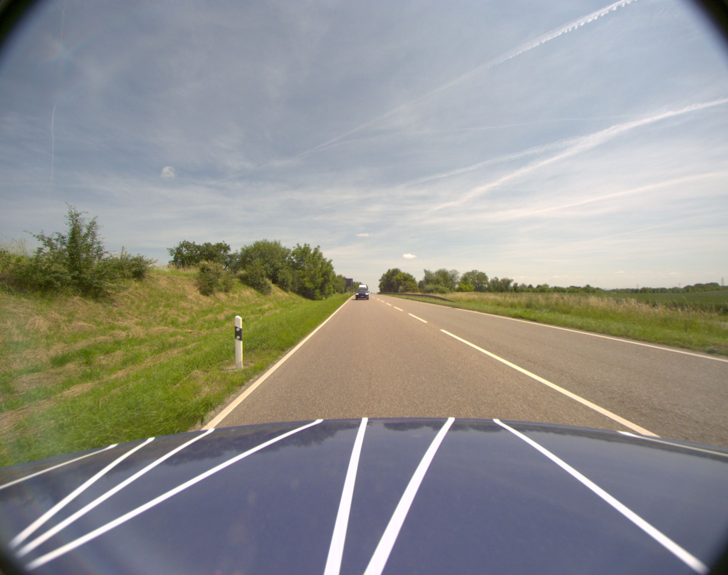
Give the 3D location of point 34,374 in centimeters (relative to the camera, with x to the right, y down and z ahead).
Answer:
(-634, 161, 490)

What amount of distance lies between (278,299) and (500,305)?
1799cm

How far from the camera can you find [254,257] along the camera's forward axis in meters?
34.4

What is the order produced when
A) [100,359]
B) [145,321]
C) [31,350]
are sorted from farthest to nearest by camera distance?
1. [145,321]
2. [100,359]
3. [31,350]

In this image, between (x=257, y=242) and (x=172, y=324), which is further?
(x=257, y=242)

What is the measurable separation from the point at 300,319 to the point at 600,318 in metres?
12.4

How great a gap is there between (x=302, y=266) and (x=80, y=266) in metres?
30.5

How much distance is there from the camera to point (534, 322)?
33.5 ft

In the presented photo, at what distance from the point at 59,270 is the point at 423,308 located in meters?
17.5

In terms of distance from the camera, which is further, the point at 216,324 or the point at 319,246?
the point at 319,246

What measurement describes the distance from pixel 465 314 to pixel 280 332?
9822mm

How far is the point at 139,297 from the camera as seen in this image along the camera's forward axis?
9.86 m

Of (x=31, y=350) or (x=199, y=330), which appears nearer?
(x=31, y=350)

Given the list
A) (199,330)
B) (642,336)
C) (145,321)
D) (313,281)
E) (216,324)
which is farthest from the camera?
(313,281)

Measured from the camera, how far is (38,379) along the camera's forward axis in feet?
16.0

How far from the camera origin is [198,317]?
437 inches

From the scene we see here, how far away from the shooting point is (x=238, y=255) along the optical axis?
34918 millimetres

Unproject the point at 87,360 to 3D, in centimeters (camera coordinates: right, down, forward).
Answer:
(-635, 160, 584)

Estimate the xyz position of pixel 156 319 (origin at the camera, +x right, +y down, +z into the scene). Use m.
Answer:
(-7.57, 1.06, 9.28)

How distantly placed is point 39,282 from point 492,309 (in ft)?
59.8

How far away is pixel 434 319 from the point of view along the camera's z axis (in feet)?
40.9

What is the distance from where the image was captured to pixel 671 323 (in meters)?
8.19

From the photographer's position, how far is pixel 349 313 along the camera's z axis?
55.0 ft
